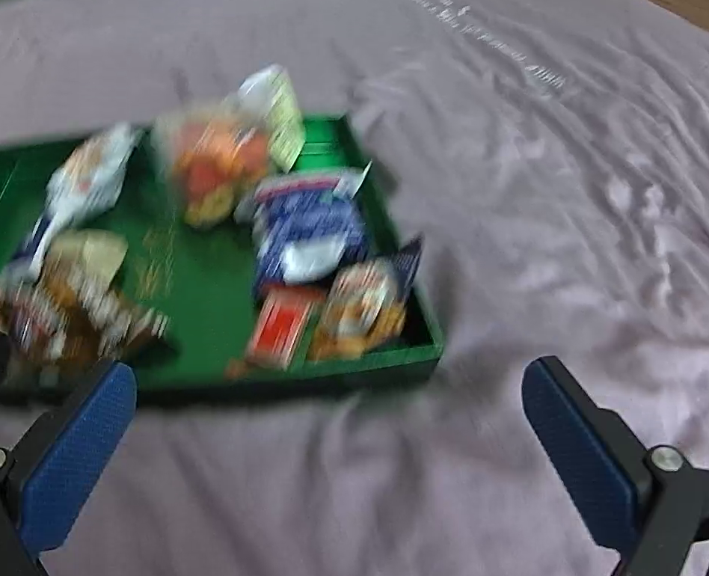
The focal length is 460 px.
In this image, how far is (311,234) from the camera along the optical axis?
250mm

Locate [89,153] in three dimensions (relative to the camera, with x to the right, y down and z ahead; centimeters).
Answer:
(-18.1, -8.7, 26.7)

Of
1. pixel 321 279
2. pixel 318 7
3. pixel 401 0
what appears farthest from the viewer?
pixel 401 0

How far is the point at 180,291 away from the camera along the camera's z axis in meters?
0.26

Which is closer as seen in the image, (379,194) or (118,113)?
(379,194)

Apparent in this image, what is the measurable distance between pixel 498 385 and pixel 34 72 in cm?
58.0

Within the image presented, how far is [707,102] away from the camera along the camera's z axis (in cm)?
35.0

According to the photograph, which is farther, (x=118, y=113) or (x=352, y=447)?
(x=118, y=113)

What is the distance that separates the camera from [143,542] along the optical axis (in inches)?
5.79

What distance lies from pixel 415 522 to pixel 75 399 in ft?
0.45

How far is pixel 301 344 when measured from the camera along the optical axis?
23.2 cm

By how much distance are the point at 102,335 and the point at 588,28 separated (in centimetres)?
64.5

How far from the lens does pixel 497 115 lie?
40.5 centimetres

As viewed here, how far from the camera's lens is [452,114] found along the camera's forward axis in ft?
1.29

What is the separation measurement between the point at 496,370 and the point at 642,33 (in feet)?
1.70

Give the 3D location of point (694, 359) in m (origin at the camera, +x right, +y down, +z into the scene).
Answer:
(0.208, 0.051, 0.225)

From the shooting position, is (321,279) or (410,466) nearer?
(410,466)

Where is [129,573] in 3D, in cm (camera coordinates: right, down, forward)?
(-8.2, 11.3, 13.7)

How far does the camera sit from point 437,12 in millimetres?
682

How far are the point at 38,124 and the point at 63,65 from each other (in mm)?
158

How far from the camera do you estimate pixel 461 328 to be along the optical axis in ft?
0.79

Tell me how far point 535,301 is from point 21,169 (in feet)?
1.30

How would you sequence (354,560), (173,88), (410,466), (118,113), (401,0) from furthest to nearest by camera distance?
(401,0), (173,88), (118,113), (410,466), (354,560)
